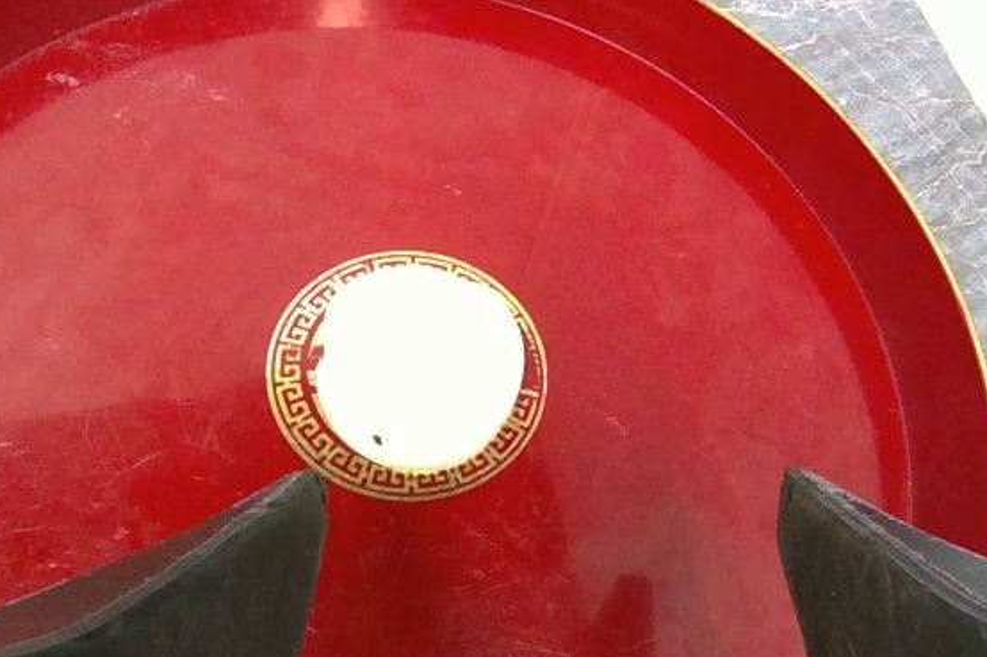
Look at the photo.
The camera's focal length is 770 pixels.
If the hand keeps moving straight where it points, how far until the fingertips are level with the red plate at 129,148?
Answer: 10.0 cm
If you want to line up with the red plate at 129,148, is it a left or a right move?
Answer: left
